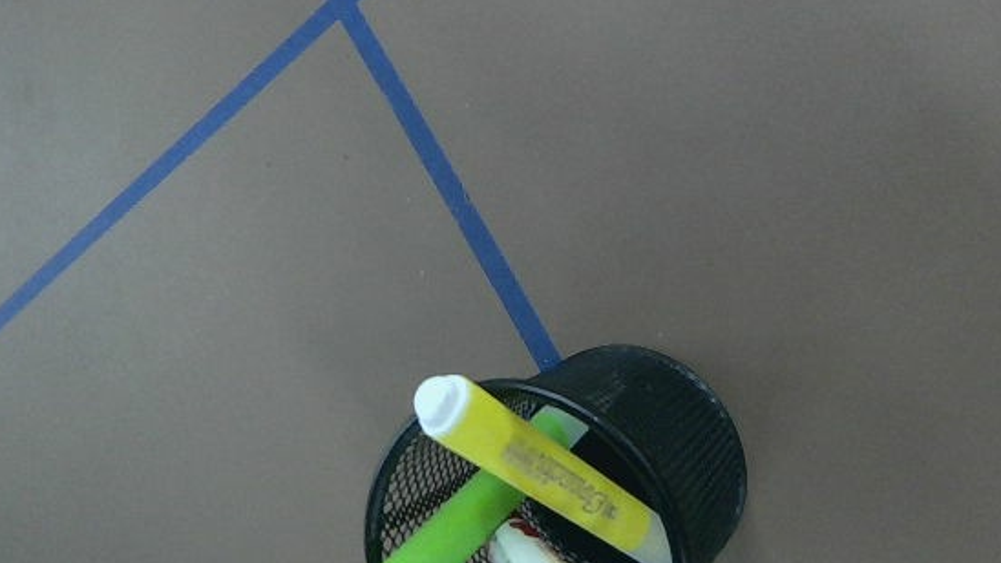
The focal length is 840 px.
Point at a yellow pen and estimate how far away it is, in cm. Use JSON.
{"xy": [459, 415], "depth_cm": 19.7}
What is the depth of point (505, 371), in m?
0.320
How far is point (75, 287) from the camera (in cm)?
41.8
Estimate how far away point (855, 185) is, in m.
0.270
